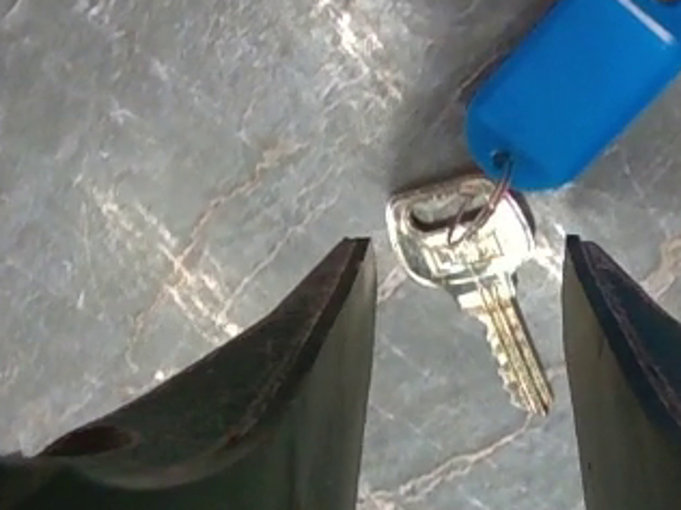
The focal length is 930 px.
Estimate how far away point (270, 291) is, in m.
0.177
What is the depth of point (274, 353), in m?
0.099
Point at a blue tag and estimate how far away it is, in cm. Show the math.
Position in the image: (621, 35)
Edges: (544, 19), (641, 113)
Apparent size = √((641 − 544)² + (113 − 19)²) = 135 px
Real size ≈ 2.2 cm
Distance = focal length × real size ÷ apparent size = 930 × 2.2 ÷ 135 = 15.2 cm
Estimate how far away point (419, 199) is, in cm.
16.4
